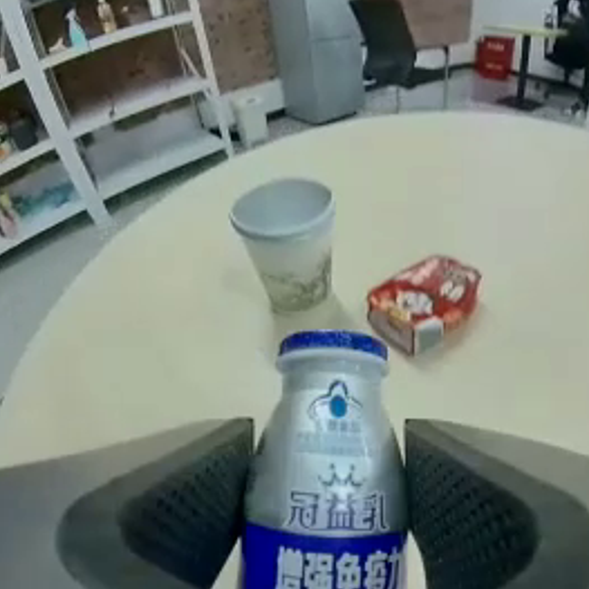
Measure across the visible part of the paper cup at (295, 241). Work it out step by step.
Actual size ~ 6.6 cm
Edges: (253, 261), (332, 224)
Size in the image = sqrt((332 - 253)**2 + (261 - 224)**2) = 87 px
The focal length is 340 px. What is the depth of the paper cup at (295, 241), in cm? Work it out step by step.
Distance from the camera = focal length * actual size / size in the image = 340 * 6.6 / 87 = 25.8 cm
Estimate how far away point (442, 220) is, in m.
0.367
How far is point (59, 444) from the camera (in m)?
0.203
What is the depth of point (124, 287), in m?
0.333
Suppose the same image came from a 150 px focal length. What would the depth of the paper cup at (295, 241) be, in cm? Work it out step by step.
Distance from the camera = focal length * actual size / size in the image = 150 * 6.6 / 87 = 11.4 cm
